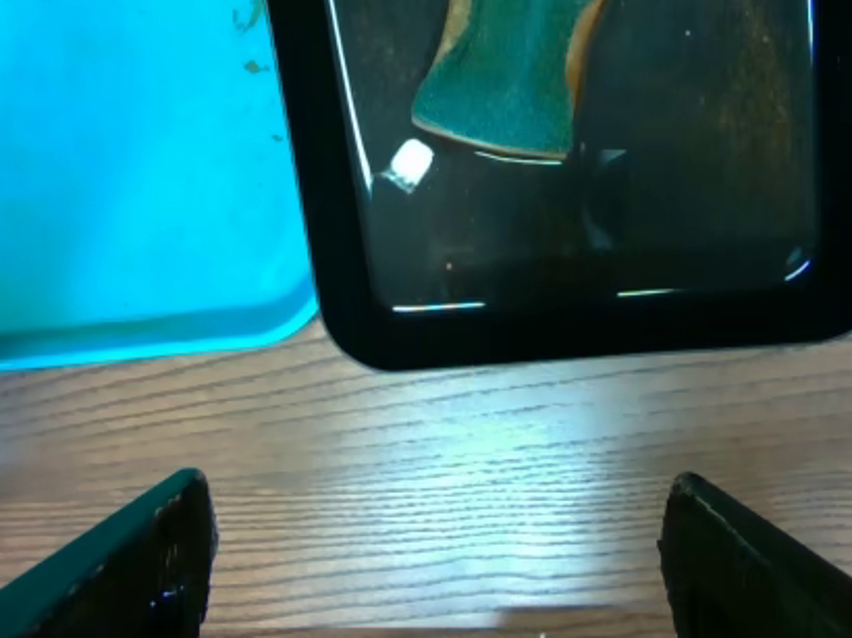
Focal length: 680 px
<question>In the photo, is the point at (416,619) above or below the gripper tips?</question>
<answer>below</answer>
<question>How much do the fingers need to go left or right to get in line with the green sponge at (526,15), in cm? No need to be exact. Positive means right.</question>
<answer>+3</answer>
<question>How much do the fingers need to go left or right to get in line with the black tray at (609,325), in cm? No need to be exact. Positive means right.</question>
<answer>+6</answer>
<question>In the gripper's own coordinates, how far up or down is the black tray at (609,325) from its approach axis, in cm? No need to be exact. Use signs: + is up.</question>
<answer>-6</answer>
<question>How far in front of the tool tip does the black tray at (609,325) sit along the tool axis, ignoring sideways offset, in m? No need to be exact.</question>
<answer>0.15</answer>
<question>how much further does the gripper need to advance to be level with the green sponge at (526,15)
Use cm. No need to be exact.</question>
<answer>16</answer>
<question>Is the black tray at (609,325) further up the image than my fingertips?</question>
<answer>yes</answer>
